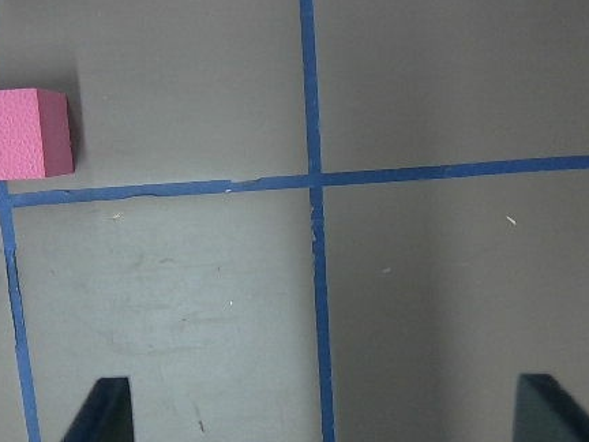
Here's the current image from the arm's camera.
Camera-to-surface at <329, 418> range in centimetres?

About 51.3 cm.

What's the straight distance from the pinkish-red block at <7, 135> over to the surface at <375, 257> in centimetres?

About 27.6 cm.

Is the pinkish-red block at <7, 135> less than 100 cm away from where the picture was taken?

Yes.

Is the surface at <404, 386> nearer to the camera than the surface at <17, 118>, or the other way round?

The surface at <17, 118>.

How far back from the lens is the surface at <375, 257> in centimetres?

About 49.4 cm.

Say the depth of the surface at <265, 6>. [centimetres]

About 46.4 cm.

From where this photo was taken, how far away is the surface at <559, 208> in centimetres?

About 49.0 cm.

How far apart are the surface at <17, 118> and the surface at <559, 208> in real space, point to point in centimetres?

About 39.5 cm.

